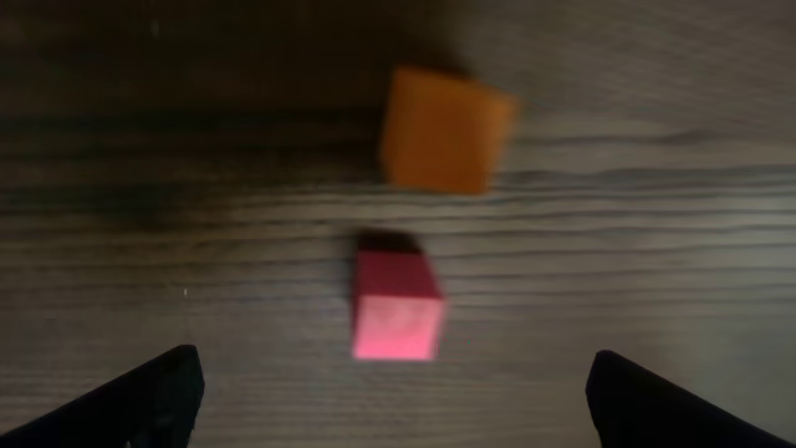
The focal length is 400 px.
Question: Hey, if I want the gripper to keep clear of the orange cube seen at (445,130), should it head down or up in the picture?
Answer: down

Question: Comparing the gripper with the orange cube seen at (445,130), is the gripper the one farther to the right?
Answer: No

Question: To place the pink cube seen at (397,311) at the orange cube seen at (445,130), would a person move it down or up in the picture?
Answer: up

Question: In the direction the gripper is pointing, would moving 0.7 inches leave the fingertips short of the pink cube seen at (397,311)?
Answer: Yes

